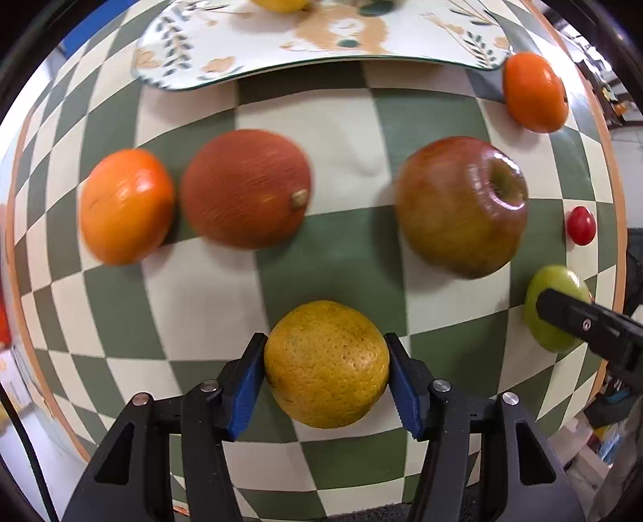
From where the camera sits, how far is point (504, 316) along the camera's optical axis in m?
0.136

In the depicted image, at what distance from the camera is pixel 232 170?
0.080 metres

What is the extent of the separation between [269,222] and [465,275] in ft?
0.271

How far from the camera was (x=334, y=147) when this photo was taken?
12.4 cm

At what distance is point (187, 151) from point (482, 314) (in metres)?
0.216

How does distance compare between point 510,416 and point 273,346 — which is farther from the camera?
point 273,346

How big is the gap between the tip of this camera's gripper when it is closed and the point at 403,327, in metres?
0.048

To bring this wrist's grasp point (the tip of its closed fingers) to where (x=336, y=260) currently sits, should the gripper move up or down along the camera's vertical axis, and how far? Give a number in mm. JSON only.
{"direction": "up", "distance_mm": 41}

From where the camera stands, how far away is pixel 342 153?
0.124 metres

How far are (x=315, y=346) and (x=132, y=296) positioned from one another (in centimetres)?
14.2

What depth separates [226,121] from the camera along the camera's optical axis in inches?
4.76

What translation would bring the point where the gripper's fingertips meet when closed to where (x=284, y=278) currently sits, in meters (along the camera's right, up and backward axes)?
(-0.021, 0.031, -0.002)

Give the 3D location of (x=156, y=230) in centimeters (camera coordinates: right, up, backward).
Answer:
(-9.1, 2.3, -11.1)

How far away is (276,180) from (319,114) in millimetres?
66

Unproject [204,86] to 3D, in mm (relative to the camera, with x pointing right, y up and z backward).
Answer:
(-68, 107, -99)

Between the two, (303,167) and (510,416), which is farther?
(303,167)

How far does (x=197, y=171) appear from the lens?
0.081 meters

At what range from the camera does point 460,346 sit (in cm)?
13.8

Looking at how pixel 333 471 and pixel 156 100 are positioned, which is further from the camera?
pixel 333 471

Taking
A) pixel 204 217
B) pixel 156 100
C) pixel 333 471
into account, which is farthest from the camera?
pixel 333 471

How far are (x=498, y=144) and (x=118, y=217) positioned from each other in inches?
9.17

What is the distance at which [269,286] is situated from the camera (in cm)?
13.4

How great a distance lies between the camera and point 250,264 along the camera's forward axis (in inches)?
5.20

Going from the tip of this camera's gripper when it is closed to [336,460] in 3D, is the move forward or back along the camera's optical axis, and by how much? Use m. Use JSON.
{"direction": "forward", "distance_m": 0.020}

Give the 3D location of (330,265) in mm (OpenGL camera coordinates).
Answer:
(4, 4, -132)

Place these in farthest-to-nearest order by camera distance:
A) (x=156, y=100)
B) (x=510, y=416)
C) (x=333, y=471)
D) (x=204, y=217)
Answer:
(x=333, y=471), (x=156, y=100), (x=204, y=217), (x=510, y=416)

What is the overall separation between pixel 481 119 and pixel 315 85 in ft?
0.373
